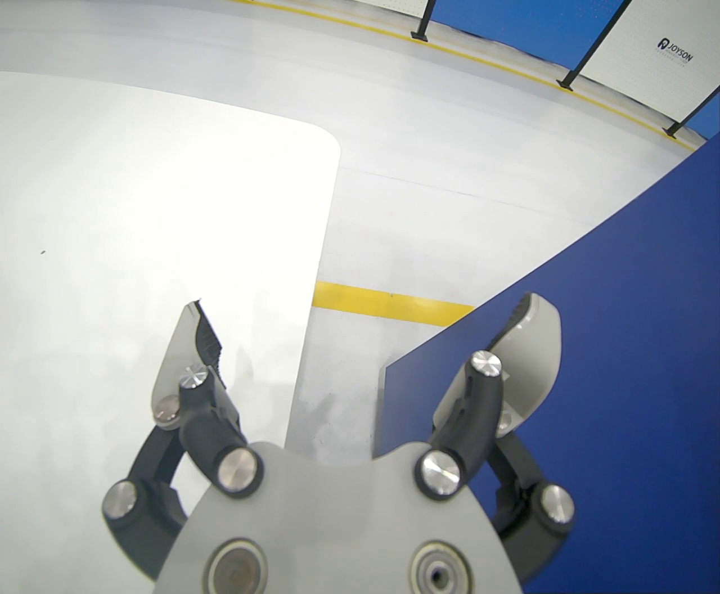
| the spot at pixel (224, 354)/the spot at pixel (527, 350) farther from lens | the spot at pixel (224, 354) |
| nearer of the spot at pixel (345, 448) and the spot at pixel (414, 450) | the spot at pixel (414, 450) |
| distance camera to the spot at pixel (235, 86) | 1337 millimetres |
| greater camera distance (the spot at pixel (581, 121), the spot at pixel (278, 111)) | the spot at pixel (581, 121) |
